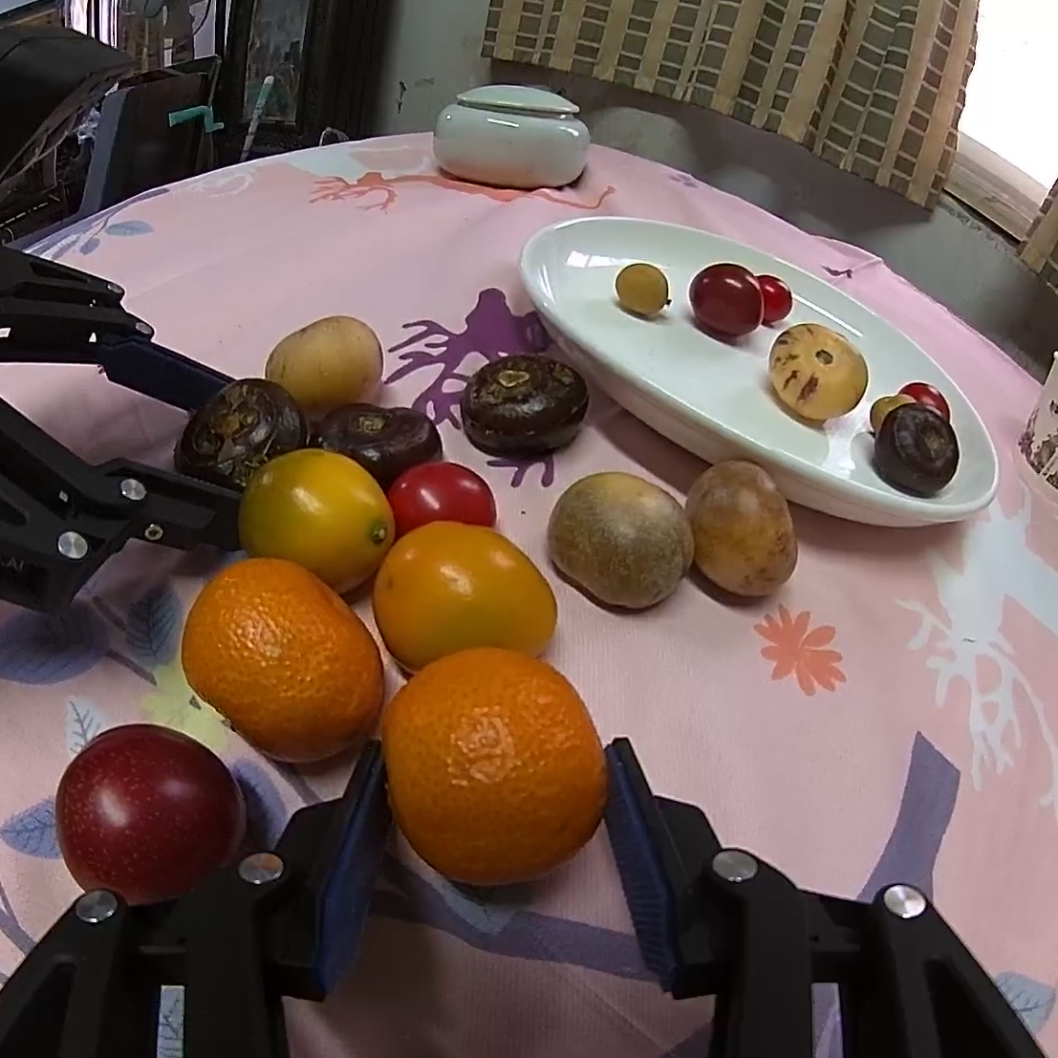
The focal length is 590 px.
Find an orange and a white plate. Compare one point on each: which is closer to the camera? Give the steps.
Orange: pixel (489, 740), depth ≈ 10.0 cm
White plate: pixel (701, 390), depth ≈ 23.2 cm
Compare the depths: 10.0 < 23.2
Answer: orange
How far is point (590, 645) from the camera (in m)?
0.156
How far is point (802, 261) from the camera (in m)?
0.382
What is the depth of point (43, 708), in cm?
12.2
